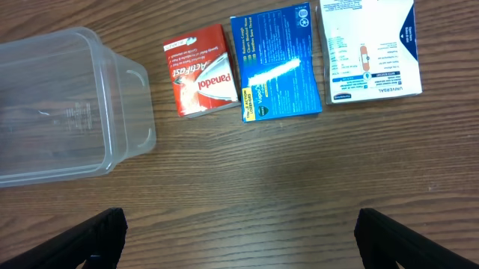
How much should the end effector move right or left, up or down, and forward or back to get to the blue box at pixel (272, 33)?
3.4 cm right, 6.2 cm up and 19.5 cm forward to reach the blue box.
Is the fingertip distance to the container at pixel (77, 122) shorter than 23 cm? True or false?
false
